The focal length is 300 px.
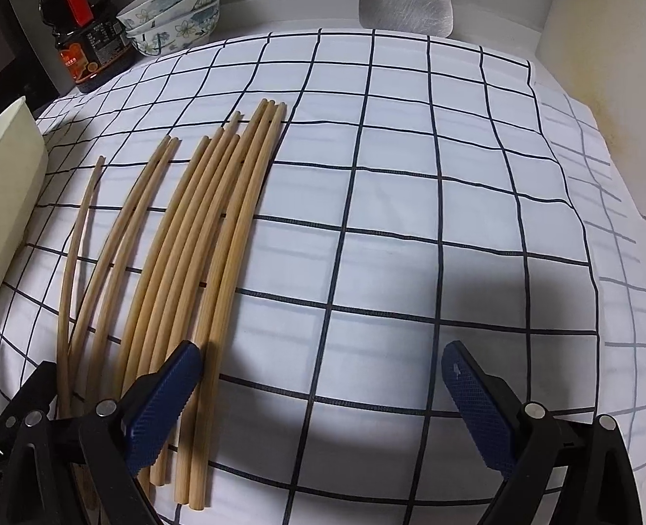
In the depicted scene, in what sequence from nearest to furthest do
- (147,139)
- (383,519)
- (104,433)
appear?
(104,433) < (383,519) < (147,139)

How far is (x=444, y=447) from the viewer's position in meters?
0.096

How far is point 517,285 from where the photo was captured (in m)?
0.122

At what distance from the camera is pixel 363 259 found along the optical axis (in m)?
0.135

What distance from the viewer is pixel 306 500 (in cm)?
9.0

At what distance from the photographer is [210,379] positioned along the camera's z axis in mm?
111

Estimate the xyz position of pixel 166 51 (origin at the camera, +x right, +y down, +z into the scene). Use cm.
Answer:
(-17.4, -23.7, 23.9)

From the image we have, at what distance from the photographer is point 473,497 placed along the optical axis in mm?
83

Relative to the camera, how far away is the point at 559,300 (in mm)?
115

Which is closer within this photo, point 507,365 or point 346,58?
point 507,365

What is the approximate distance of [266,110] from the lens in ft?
0.611

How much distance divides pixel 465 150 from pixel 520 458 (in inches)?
6.57

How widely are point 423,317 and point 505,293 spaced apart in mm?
44

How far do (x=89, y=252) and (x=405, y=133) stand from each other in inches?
8.38

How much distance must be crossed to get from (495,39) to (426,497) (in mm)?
457

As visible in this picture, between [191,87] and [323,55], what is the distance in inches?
4.64

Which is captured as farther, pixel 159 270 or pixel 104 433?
pixel 159 270

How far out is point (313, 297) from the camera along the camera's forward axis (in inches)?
5.06

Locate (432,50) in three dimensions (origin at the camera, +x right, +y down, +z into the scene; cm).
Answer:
(9.2, -17.8, 19.3)

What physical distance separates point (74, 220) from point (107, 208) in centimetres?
3.7

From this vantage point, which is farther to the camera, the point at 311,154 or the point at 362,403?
the point at 311,154

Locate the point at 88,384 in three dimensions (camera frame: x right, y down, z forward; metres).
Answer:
(-0.122, 0.063, 0.110)

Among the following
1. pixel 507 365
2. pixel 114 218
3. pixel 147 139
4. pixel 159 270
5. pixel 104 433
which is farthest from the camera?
pixel 147 139
